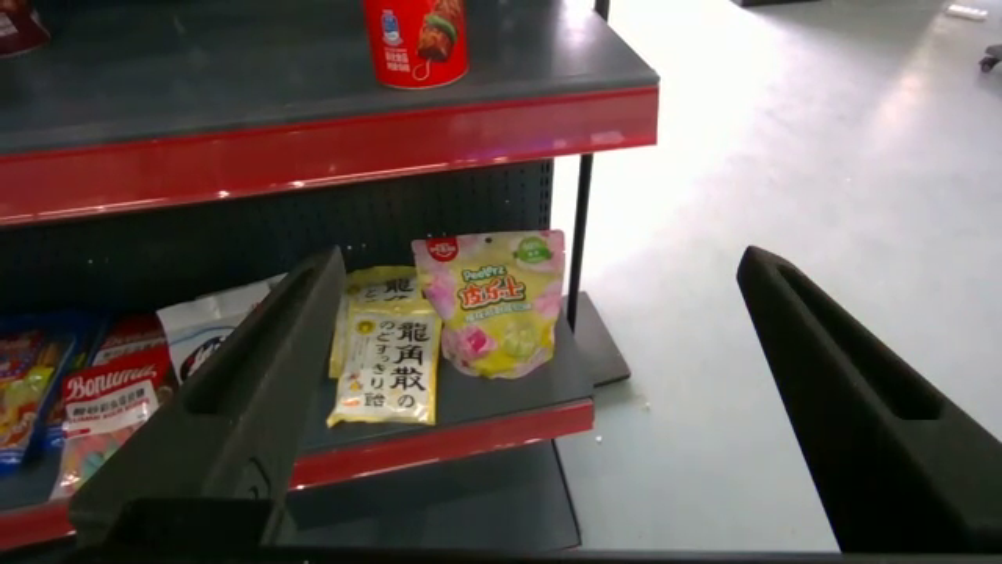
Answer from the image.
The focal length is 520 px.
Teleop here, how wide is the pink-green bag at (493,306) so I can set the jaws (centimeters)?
15.1 cm.
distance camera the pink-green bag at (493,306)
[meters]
0.623 m.
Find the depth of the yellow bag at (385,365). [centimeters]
67.1 cm.
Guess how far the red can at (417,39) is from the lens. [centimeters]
31.9 cm.
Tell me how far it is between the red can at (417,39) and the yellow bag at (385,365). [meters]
0.448 m.
